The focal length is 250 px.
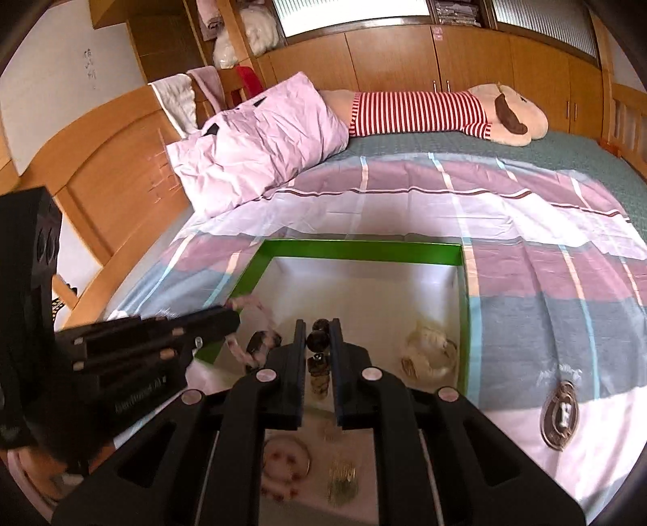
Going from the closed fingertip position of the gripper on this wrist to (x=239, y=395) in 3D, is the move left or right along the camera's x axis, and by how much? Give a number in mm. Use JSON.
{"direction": "left", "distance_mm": 26}

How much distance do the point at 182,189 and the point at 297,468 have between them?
30.31 inches

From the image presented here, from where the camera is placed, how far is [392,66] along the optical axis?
791 mm

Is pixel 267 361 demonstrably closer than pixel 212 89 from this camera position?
Yes

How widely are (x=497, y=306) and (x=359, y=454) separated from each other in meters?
0.241

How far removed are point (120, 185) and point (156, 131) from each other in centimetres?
20.0

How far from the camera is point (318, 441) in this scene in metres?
0.210

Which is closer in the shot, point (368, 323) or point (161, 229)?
point (368, 323)

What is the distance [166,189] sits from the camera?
0.618 m

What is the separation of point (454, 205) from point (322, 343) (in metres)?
0.433

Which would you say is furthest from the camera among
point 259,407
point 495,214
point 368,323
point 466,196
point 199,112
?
point 199,112

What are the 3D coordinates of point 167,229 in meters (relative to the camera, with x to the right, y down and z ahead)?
(-0.451, -0.105, 0.639)

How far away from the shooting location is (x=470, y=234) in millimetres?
359

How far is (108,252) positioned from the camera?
460mm

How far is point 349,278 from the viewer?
35.9 centimetres

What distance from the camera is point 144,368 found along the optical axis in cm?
7.9

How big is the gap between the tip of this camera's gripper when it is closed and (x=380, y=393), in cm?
6.4

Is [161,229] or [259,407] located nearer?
[259,407]

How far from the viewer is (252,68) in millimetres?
875

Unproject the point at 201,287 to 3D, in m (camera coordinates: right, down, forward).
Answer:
(-0.222, 0.043, 0.435)

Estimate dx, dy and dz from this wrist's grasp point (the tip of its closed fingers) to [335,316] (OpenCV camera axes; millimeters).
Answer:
(21, 31, 191)

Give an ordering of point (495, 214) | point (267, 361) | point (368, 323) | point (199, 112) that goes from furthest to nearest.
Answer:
1. point (199, 112)
2. point (495, 214)
3. point (368, 323)
4. point (267, 361)

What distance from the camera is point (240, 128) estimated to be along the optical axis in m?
0.580

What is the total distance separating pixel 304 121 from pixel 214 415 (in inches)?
29.85

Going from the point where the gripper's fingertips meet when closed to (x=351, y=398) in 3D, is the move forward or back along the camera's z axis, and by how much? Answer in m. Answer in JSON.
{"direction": "back", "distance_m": 0.058}

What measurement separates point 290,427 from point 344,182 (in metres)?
0.581

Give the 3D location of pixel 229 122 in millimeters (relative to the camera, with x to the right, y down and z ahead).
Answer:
(-241, -382, 563)
